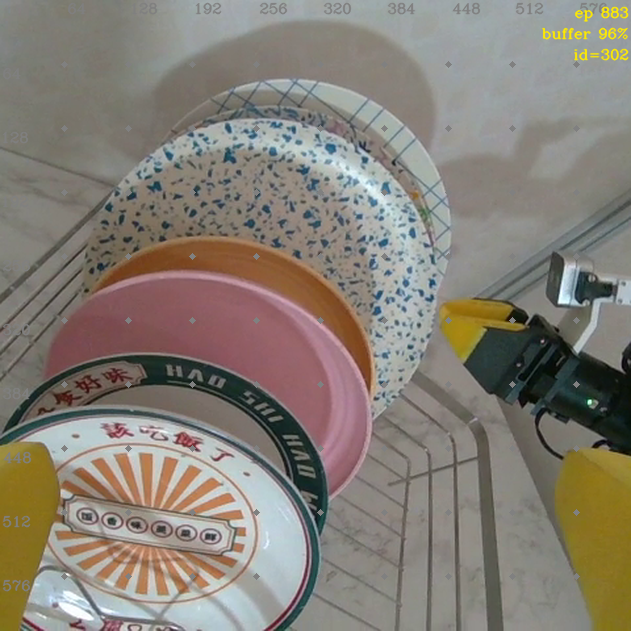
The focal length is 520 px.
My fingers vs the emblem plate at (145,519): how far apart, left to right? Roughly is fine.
Left by 8 cm.
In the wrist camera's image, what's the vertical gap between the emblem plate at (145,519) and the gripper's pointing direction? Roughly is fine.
Down by 15 cm.
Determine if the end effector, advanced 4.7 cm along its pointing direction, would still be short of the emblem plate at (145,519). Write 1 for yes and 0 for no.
1
